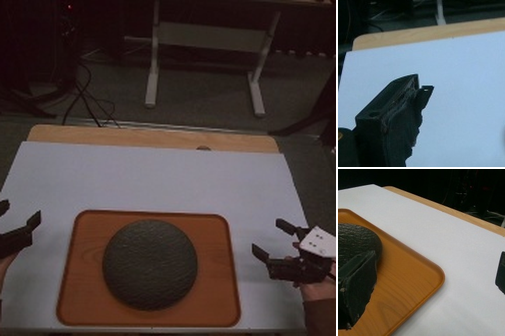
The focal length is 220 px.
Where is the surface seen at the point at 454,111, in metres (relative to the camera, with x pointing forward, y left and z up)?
(0.304, -0.046, -0.039)

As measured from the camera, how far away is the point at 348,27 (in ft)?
4.849

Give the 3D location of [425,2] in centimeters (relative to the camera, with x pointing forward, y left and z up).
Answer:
(213.8, -4.0, 76.6)

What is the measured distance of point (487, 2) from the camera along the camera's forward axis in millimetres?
2044

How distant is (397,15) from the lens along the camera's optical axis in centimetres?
204.1

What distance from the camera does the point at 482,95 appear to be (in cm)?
32.0

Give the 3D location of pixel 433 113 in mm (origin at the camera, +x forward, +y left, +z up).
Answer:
(308, -17, -41)

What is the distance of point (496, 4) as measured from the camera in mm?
2001

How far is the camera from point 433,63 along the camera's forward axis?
394mm

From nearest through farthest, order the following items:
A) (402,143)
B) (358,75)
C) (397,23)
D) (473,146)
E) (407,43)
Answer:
(402,143) < (473,146) < (358,75) < (407,43) < (397,23)

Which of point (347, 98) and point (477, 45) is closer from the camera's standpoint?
point (347, 98)

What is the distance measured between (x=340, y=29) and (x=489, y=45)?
1.253 metres

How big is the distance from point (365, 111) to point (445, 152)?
8.03 inches

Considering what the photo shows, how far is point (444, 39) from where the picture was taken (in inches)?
19.12

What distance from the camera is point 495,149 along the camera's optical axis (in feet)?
0.826

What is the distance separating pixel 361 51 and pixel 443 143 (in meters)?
0.259

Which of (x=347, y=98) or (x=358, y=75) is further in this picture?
(x=358, y=75)

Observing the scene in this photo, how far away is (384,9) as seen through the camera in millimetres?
2057

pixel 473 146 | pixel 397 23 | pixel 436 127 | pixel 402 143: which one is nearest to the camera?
pixel 402 143

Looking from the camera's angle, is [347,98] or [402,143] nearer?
[402,143]

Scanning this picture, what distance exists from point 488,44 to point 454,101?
165 mm

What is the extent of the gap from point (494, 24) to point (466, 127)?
0.324m

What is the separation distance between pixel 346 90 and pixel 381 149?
1.028 ft
